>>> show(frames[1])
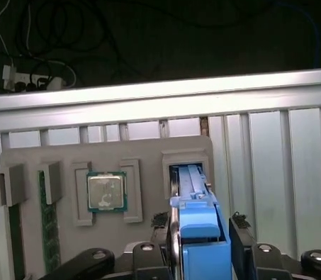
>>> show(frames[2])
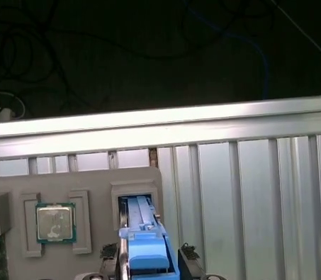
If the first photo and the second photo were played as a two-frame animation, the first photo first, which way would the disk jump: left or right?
left
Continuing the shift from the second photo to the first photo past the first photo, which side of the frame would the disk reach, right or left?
right
